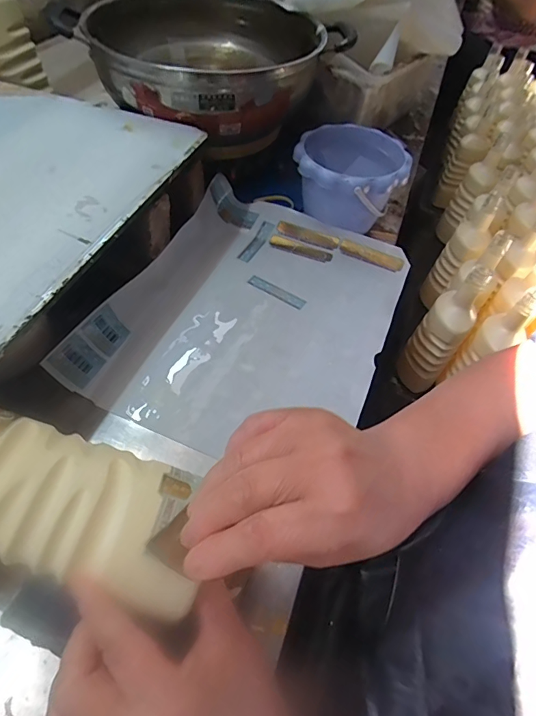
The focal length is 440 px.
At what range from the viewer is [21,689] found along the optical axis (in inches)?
12.60

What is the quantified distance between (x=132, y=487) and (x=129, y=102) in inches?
20.06

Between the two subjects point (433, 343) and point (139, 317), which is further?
point (433, 343)

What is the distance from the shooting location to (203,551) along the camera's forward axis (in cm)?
21.1

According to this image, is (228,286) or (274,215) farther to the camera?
(274,215)

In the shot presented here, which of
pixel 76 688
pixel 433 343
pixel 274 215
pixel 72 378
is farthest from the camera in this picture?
pixel 433 343

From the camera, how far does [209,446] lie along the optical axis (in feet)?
1.439

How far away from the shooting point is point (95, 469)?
266mm

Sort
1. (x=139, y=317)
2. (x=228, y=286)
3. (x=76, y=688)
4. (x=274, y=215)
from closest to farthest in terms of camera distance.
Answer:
(x=76, y=688) → (x=139, y=317) → (x=228, y=286) → (x=274, y=215)

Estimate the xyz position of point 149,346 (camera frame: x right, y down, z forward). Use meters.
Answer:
(-0.142, -0.014, 0.525)

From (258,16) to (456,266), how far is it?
53.9 cm

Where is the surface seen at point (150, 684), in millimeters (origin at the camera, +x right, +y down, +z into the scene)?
(-58, 162, 217)

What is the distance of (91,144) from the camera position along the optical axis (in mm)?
518

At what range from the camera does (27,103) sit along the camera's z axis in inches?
22.47

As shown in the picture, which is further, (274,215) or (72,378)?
(274,215)

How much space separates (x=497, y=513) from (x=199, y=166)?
0.498 metres

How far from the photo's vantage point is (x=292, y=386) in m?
0.485

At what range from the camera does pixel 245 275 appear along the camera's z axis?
0.592 metres

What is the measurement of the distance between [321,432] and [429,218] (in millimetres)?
1167

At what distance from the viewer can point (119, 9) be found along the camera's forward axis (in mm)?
628

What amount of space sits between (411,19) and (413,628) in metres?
0.817

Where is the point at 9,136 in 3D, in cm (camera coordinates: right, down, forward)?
(-30.5, -26.1, 51.5)

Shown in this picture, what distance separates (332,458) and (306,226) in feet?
1.618
